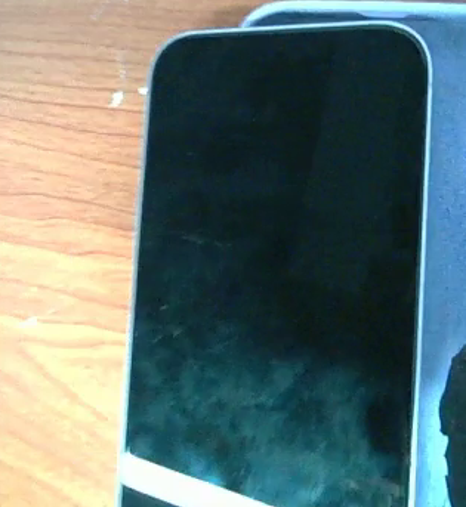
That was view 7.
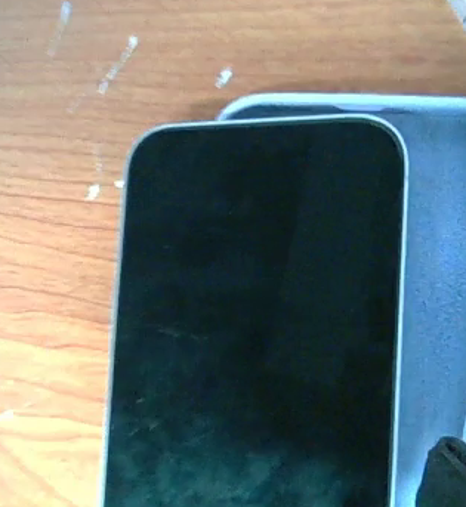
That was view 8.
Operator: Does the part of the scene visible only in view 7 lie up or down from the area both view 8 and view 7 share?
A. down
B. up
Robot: A. down
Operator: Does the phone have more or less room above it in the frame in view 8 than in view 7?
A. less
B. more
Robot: B. more
